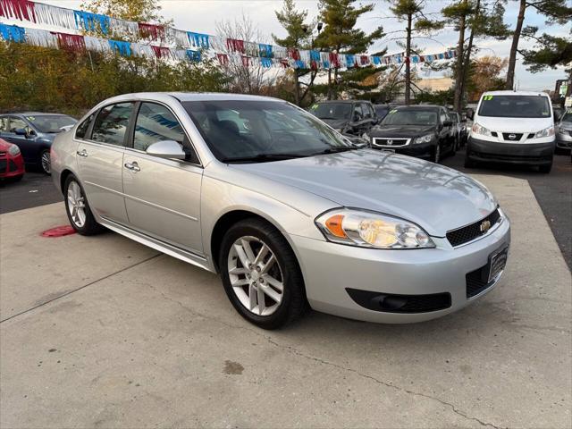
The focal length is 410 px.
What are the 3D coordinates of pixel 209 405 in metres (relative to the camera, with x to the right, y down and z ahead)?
(-0.38, 0.95, 2.03)

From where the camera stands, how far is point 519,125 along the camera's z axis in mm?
8625

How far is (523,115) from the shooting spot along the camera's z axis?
9031mm

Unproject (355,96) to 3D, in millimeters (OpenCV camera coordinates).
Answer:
(5930, -10138, 35000)

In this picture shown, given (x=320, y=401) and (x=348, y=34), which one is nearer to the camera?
(x=320, y=401)

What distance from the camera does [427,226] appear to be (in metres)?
2.22

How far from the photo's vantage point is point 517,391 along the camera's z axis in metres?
2.08

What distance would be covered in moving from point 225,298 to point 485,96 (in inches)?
359

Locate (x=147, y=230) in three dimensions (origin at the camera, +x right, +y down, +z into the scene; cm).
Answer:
(-117, 13, 343)

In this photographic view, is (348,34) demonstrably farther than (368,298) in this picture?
Yes

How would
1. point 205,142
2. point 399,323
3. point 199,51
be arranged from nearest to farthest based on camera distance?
point 399,323 → point 205,142 → point 199,51

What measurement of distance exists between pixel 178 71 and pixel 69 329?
21852 mm

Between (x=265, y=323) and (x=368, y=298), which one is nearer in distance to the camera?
(x=368, y=298)

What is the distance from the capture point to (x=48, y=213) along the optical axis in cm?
585

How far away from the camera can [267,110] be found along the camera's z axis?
360 centimetres

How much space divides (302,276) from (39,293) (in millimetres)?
2300

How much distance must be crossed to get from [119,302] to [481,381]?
2.50 metres

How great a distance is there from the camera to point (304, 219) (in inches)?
89.5

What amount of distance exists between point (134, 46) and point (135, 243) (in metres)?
11.3

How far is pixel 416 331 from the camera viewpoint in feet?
8.64

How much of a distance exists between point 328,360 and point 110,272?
7.42 feet

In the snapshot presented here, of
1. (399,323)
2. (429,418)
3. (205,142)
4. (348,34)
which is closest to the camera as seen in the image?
(429,418)

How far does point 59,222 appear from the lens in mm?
5348
